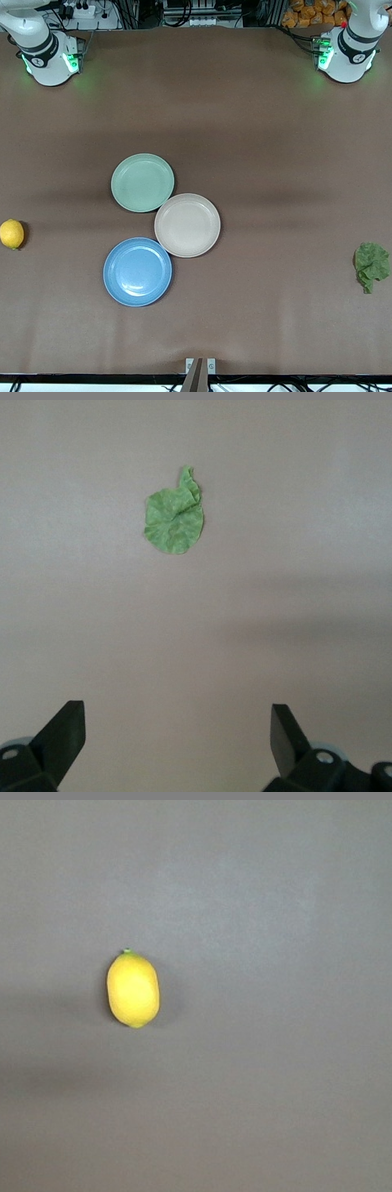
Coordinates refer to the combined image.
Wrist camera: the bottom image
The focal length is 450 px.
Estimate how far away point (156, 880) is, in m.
0.534
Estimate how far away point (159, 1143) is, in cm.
59.9
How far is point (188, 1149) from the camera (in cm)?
60.1
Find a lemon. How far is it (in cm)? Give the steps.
Location: (134, 989)
Opposite edges: (132, 952), (132, 1027)
Size in pixels = 1027 − 952 = 75 px
True size ≈ 8.7 cm
Depth = focal length × true size / size in pixels = 450 × 8.7 / 75 = 52.2 cm
